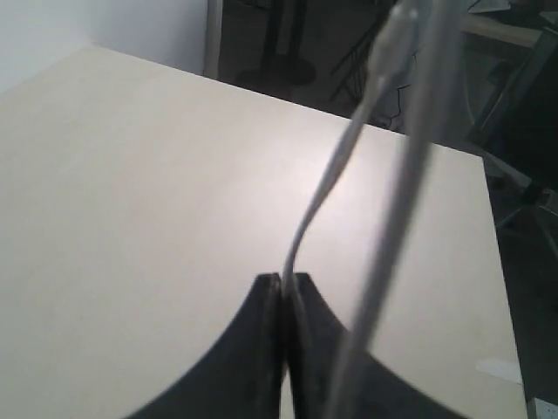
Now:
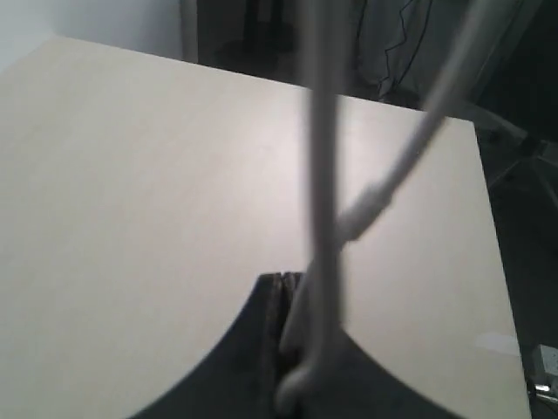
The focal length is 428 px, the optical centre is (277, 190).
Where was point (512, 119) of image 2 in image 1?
[517, 165]
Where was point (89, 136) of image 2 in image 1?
[112, 137]
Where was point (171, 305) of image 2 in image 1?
[180, 301]
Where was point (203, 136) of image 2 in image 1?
[221, 147]
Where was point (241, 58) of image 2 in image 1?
[255, 87]
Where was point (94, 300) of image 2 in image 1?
[106, 289]
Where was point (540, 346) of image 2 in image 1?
[535, 400]
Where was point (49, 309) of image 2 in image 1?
[61, 293]
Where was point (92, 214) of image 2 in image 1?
[110, 208]
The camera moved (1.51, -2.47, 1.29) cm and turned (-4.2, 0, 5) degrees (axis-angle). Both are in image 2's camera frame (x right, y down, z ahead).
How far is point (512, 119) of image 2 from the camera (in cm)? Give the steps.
Match in image 1: (517, 165)
Lens distortion: small
Without the rotation = (517, 165) rotated by (4.2, 0, -5) degrees = (515, 112)
Parallax in y = 112 - 119 = -7 px, too small to triangulate
Depth by eye ≈ 136.6 cm
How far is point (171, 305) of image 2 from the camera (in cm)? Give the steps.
Match in image 1: (180, 301)
Lens distortion: small
Without the rotation = (180, 301) rotated by (4.2, 0, -5) degrees = (190, 276)
Parallax in y = 276 - 305 = -29 px
Pixels from centre = 276 - 190 = 86 px
Depth = (focal length * move down - pixels from centre * move ahead) / parallax = (428 * (-2.47) - 86 * 1.29) / (-29) = (-1057.16 - 110.94) / (-29) = -1168.1 / (-29) = 40.3 cm
